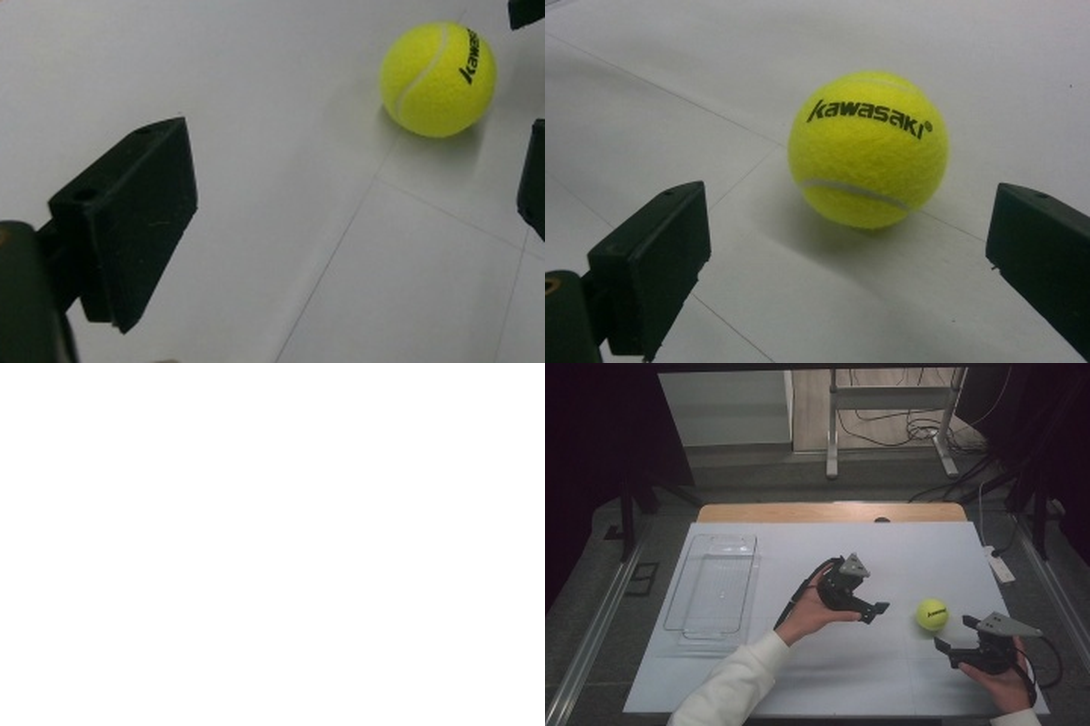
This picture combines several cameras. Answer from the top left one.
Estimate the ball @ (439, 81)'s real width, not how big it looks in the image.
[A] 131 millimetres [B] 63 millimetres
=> [B]
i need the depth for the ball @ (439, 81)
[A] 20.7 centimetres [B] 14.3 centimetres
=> [A]
